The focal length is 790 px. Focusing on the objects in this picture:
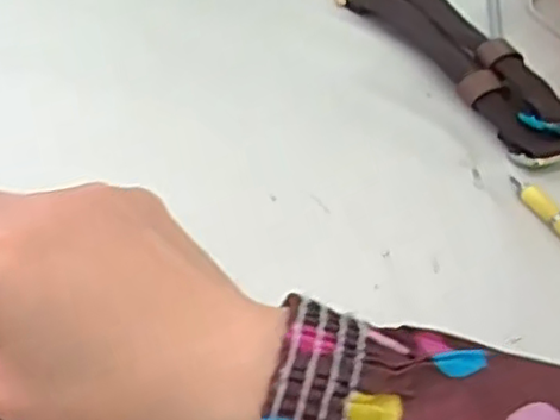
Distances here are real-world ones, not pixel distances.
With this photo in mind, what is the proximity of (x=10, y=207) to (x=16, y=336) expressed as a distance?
40 mm

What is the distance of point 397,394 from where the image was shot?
22.3 centimetres

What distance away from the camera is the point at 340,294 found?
1.420 feet

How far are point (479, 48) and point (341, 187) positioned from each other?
178mm

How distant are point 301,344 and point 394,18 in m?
0.447

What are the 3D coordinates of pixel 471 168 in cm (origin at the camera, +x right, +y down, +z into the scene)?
(12.2, -2.7, 50.8)

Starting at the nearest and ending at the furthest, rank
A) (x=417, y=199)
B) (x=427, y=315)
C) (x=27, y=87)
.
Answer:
(x=427, y=315) < (x=417, y=199) < (x=27, y=87)

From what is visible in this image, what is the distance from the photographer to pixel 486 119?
53.9 cm

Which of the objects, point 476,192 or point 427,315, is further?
point 476,192

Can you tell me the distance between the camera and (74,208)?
23.5 centimetres

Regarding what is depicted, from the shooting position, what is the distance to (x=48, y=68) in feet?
1.852

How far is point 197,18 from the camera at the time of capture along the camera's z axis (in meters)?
0.601

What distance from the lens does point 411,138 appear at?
1.718ft

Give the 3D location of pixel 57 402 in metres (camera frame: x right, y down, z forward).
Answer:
(-0.064, 0.055, 0.226)

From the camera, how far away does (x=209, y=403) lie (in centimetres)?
21.9

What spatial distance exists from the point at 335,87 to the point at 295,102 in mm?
36

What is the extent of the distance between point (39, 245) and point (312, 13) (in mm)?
432

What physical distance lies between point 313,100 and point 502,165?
0.133 metres

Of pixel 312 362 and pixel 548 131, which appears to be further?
pixel 548 131

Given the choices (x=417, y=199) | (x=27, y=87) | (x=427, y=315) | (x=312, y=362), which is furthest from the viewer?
(x=27, y=87)

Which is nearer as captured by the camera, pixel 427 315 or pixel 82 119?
pixel 427 315

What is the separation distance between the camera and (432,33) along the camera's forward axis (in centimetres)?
60.5

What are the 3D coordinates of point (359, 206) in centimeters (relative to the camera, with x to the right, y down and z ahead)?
(4.8, -0.2, 47.9)
